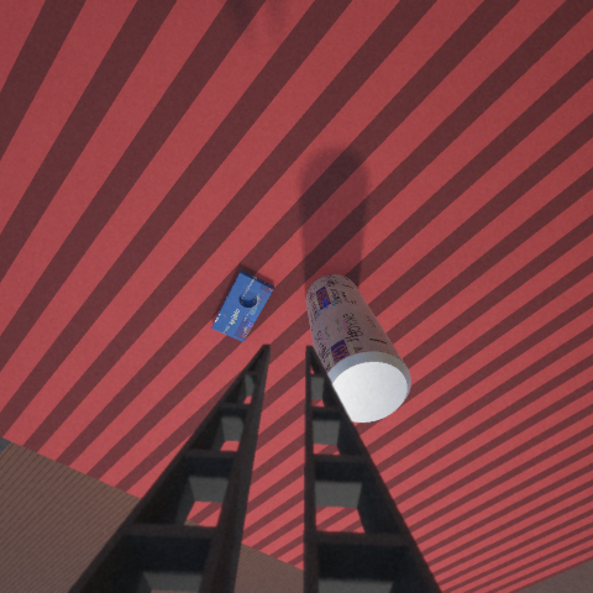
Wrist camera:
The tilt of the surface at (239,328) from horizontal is 0 degrees.
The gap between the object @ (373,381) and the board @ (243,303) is 3.3 centimetres.
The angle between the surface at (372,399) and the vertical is 90 degrees.
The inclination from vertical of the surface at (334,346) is 0 degrees.
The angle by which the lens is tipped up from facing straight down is 24 degrees.
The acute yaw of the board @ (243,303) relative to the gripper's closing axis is 62 degrees.
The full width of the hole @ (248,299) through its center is 1.8 centimetres.
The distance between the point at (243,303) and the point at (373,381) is 16.0 centimetres.
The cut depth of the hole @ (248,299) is 0.7 centimetres.
